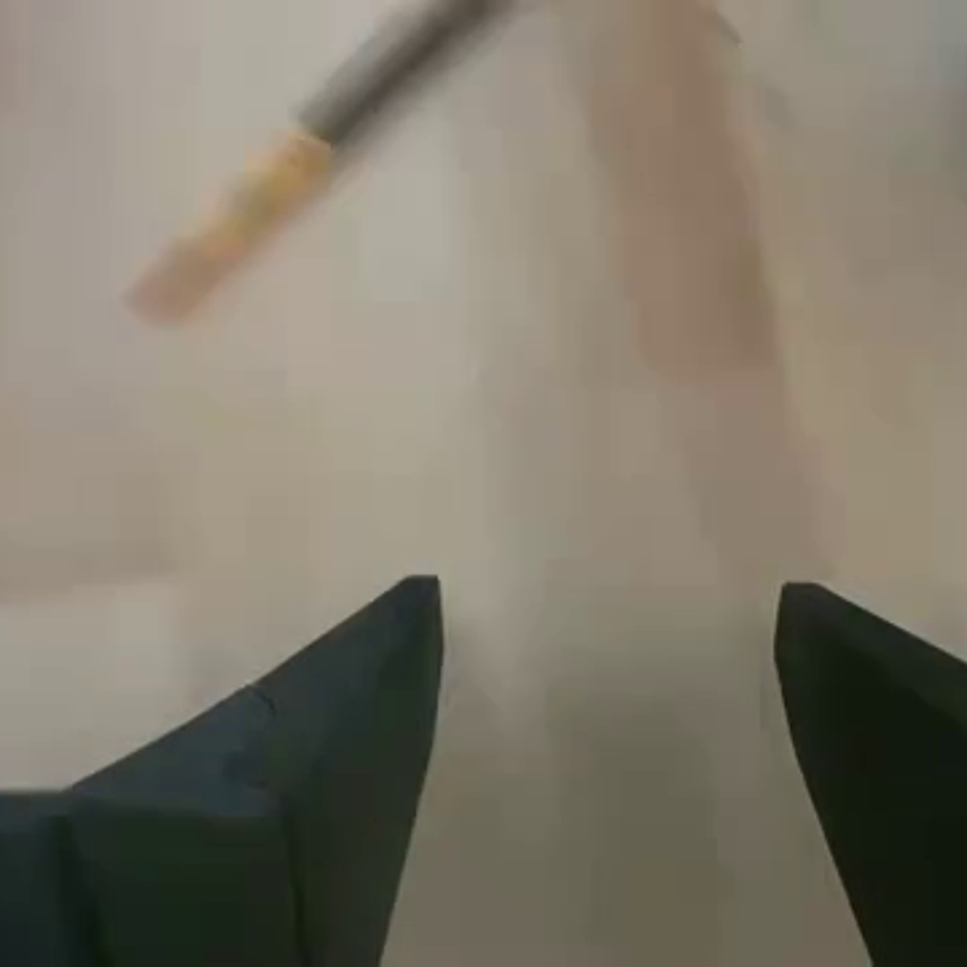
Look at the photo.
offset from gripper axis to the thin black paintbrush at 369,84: 4.0 centimetres to the left and 6.9 centimetres up
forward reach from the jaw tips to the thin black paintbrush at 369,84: 7.2 centimetres
